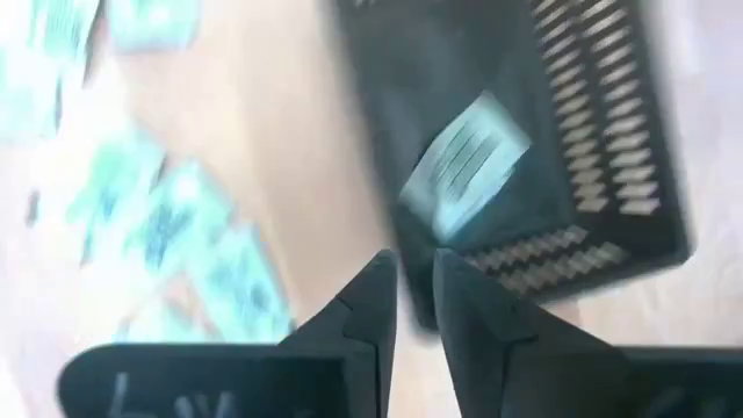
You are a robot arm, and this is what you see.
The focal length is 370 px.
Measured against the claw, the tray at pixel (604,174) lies right.
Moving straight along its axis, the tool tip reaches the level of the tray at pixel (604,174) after 6.9 centimeters.
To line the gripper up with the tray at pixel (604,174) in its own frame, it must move 1.2 centimeters up.
